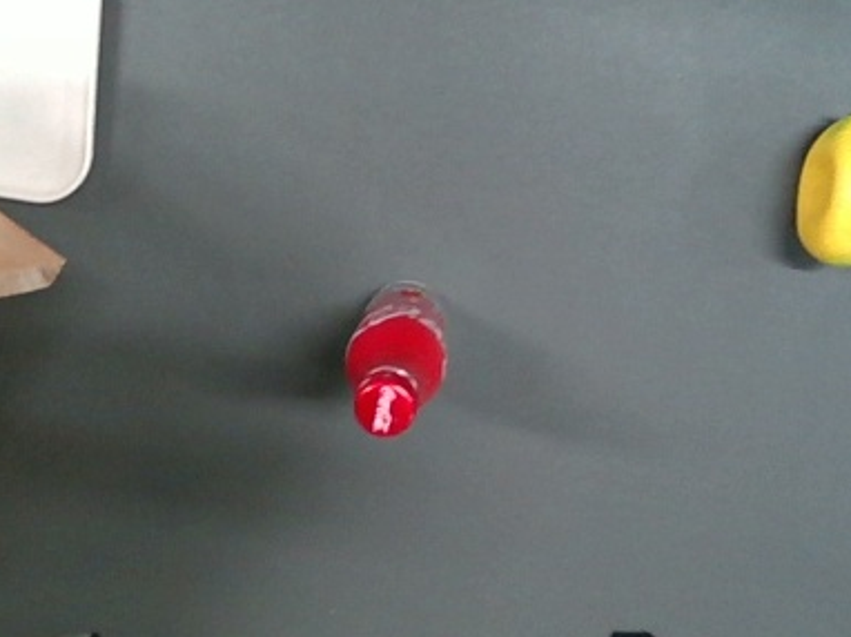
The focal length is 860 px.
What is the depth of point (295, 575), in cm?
60.8
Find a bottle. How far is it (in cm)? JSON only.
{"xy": [397, 359], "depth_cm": 40.7}
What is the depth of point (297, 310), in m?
0.561
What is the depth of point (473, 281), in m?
0.549
